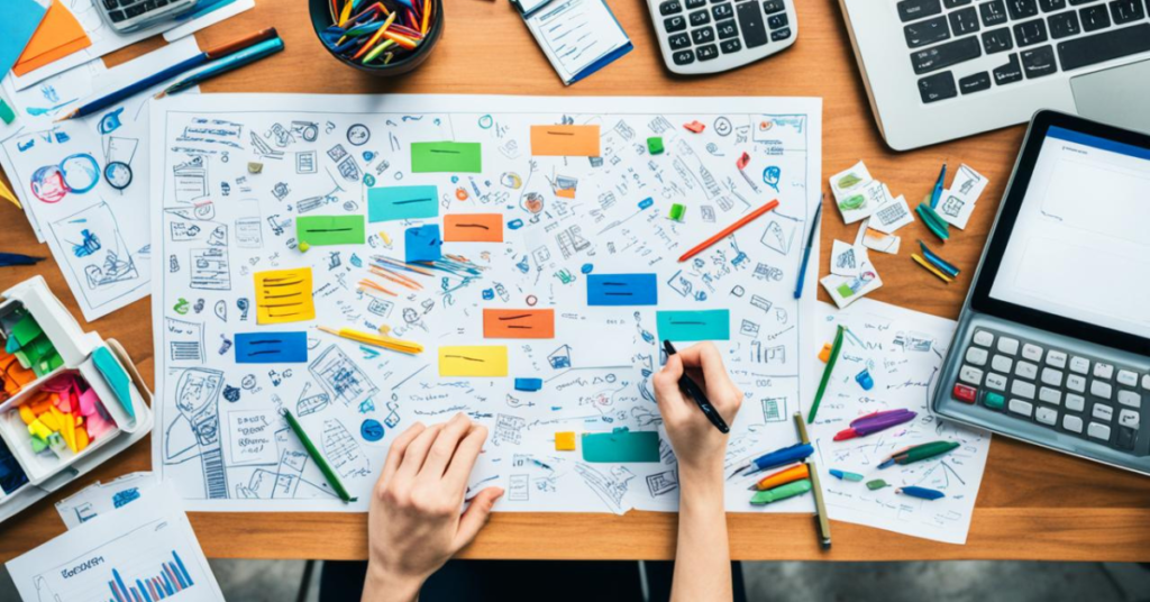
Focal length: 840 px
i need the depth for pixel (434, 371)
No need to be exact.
Approximately 103 centimeters.
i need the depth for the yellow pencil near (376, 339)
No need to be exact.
Approximately 103 centimeters.
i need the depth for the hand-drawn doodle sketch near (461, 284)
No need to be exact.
Approximately 103 centimeters.
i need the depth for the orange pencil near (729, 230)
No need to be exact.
Approximately 103 centimeters.
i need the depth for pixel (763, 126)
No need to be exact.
Approximately 103 centimeters.
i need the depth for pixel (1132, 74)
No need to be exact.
Approximately 99 centimeters.
